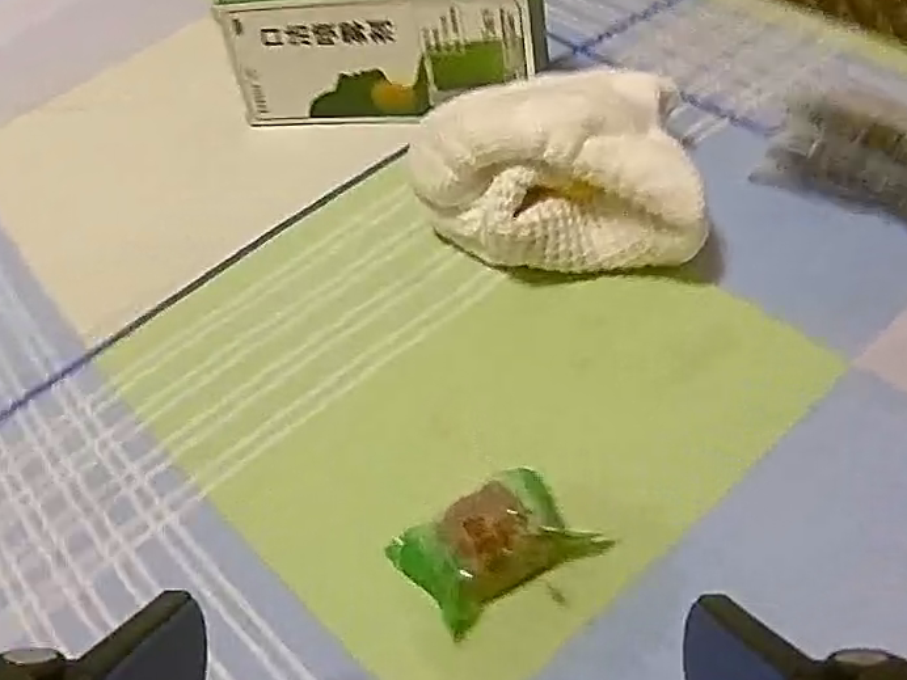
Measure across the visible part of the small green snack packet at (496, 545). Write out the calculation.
Actual size ≈ 2.4 cm
Edge pixels: (466, 496), (522, 586)
Size in the image = √((522 - 466)² + (586 - 496)²) = 106 px
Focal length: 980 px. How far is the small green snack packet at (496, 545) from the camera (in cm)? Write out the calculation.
Distance from the camera = focal length · actual size / size in the image = 980 · 2.4 / 106 = 22.2 cm
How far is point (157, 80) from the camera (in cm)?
41.5
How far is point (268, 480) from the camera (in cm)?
25.4
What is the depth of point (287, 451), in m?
0.260
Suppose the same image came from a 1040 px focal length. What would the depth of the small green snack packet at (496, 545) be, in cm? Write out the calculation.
Distance from the camera = focal length · actual size / size in the image = 1040 · 2.4 / 106 = 23.5 cm
